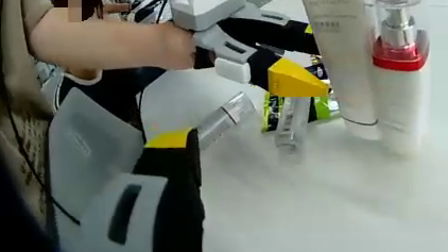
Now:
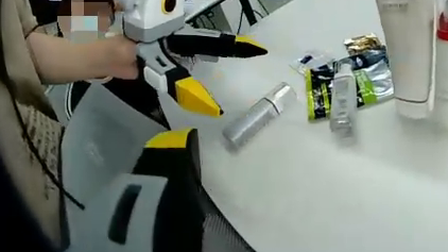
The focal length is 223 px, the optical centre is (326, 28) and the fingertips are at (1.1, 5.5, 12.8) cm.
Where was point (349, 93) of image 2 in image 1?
[299, 108]
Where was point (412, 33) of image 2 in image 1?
[348, 56]
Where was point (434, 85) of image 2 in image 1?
[378, 111]
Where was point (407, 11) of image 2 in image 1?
[340, 31]
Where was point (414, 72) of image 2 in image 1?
[356, 96]
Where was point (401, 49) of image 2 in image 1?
[338, 72]
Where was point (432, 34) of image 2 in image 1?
[369, 58]
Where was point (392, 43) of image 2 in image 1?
[328, 64]
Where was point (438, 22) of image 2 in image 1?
[374, 47]
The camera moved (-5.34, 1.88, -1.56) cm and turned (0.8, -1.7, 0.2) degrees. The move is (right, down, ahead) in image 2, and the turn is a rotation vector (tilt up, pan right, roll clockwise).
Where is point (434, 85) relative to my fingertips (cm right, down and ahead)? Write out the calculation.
Match in image 1: (378, 111)
Lens distortion: too large to triangulate
Depth by eye ~ 19.8 cm
Right of the camera ~ 10.8 cm
Down from the camera ~ 5.7 cm
Offset = (right, down, depth) - fingertips = (10.8, 5.7, 19.8) - (1.1, 5.5, 12.8) = (9.7, 0.2, 7.0) cm
If I closed now, would that point be between the fingertips? no
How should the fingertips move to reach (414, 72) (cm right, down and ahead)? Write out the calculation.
Match in image 1: (356, 96)
Lens distortion: too large to triangulate
Depth by eye ~ 20.3 cm
Right of the camera ~ 8.6 cm
Down from the camera ~ 4.4 cm
Offset = (right, down, depth) - fingertips = (8.6, 4.4, 20.3) - (1.1, 5.5, 12.8) = (7.5, -1.1, 7.5) cm
If I closed now, would that point be between the fingertips? no
